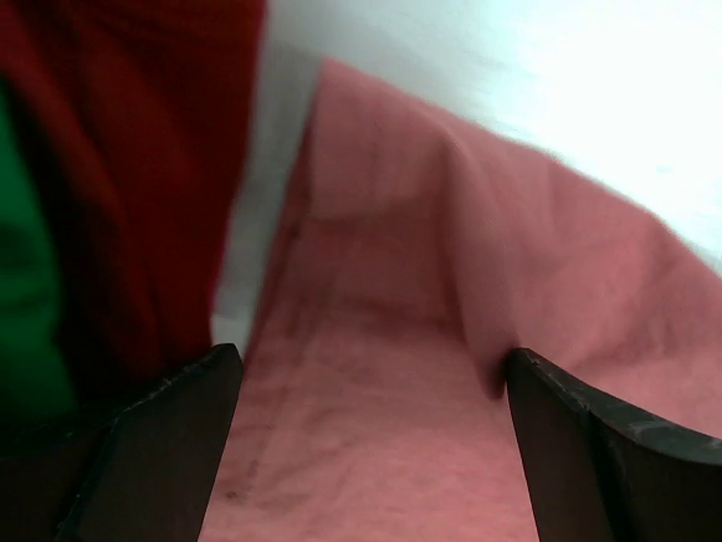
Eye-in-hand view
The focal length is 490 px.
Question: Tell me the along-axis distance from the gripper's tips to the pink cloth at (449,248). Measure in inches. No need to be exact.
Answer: 1 in

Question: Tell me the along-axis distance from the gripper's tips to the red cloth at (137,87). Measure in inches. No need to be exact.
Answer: 1 in

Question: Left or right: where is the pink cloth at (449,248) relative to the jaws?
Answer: Right

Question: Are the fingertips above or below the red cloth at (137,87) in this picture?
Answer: Below

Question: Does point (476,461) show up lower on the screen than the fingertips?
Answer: Yes

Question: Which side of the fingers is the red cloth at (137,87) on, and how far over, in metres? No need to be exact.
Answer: 0.05 m to the left

